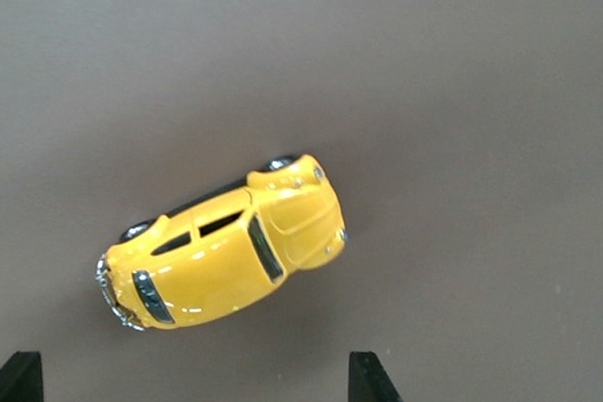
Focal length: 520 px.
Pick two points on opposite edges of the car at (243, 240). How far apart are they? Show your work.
Real size ≈ 11.2 cm
Endpoints: (109, 304), (336, 197)
Apparent size = sqrt((336 - 109)^2 + (304 - 197)^2) = 251 px
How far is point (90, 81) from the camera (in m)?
0.22
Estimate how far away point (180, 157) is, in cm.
23.1
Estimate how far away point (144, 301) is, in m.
0.21
